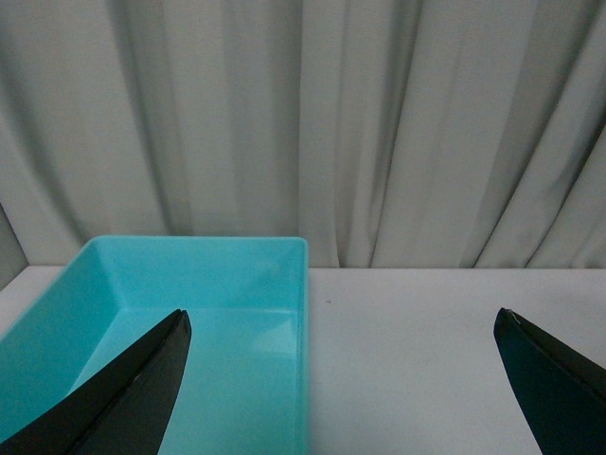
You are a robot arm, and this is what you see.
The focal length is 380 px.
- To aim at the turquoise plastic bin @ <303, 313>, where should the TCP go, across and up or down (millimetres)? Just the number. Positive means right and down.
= -8, +156
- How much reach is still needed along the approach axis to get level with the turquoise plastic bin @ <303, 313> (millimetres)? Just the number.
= 174
